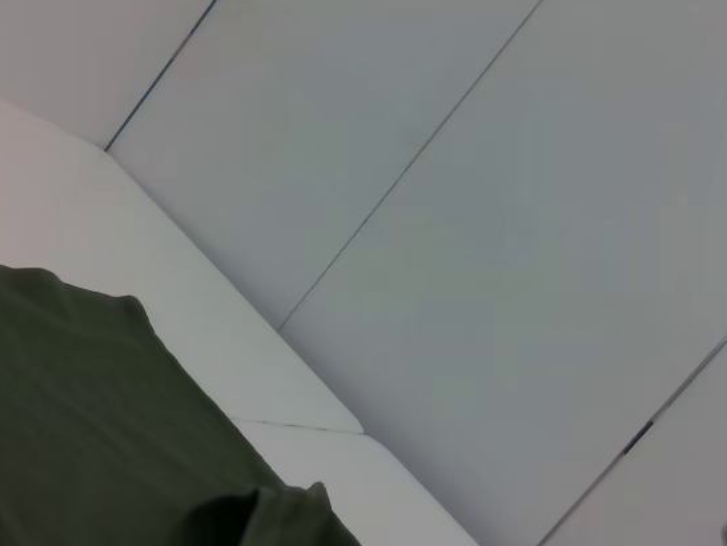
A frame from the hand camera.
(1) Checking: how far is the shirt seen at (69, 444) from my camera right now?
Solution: Roughly 44.7 centimeters.
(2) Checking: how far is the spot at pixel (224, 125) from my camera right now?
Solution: Roughly 109.9 centimeters.
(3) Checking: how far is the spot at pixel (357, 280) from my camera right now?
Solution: Roughly 98.6 centimeters.
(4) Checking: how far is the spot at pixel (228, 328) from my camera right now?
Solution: Roughly 85.6 centimeters.
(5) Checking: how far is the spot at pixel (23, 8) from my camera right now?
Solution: Roughly 95.0 centimeters.
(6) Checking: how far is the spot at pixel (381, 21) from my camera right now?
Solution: Roughly 103.6 centimeters.
